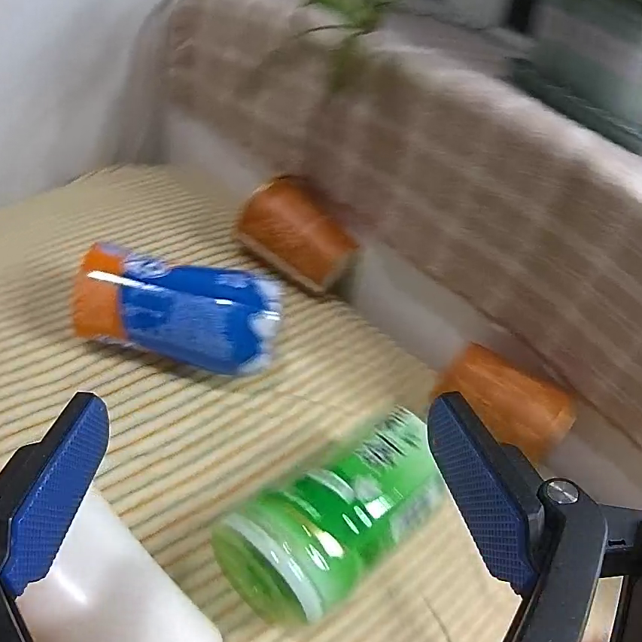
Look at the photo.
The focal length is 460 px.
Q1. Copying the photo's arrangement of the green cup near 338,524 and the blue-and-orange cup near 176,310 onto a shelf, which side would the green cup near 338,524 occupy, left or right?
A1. right

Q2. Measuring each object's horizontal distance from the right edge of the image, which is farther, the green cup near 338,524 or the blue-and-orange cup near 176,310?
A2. the blue-and-orange cup

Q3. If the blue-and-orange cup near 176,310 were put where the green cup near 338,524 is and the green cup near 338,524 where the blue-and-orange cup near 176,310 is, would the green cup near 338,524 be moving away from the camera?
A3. yes

